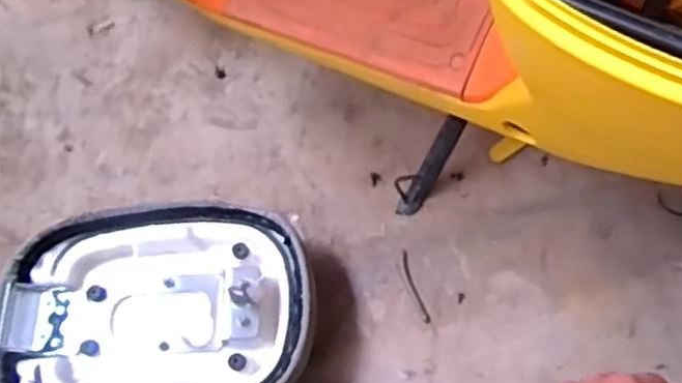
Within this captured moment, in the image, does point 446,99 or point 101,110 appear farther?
point 101,110

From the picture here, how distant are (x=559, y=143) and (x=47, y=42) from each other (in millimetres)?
815

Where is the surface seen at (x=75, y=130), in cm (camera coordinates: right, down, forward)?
(-37.5, -8.6, 110.6)

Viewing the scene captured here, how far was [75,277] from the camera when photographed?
3.006 ft

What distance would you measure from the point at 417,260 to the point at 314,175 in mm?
193

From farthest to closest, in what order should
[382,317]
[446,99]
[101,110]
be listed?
[101,110], [382,317], [446,99]

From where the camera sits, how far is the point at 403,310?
92.9 centimetres

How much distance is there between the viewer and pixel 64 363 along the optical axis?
871mm

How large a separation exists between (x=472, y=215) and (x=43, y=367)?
547mm

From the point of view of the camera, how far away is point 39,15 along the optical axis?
120.7 cm

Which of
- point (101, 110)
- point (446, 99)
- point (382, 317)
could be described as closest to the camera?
point (446, 99)

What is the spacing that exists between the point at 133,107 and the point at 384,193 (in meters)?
0.395

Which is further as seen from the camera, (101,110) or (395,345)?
(101,110)

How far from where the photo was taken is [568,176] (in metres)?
0.976

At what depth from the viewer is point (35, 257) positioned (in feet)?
2.973

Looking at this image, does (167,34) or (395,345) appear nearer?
(395,345)

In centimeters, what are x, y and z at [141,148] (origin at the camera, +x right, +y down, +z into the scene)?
(-27.7, -6.1, 108.5)

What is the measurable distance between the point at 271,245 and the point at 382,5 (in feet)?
1.052

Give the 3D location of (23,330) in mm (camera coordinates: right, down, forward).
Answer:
(-353, 158, 874)

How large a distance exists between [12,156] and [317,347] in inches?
20.32

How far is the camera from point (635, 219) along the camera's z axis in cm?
93.1

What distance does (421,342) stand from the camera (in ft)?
2.964

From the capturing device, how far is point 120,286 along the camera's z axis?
3.007ft
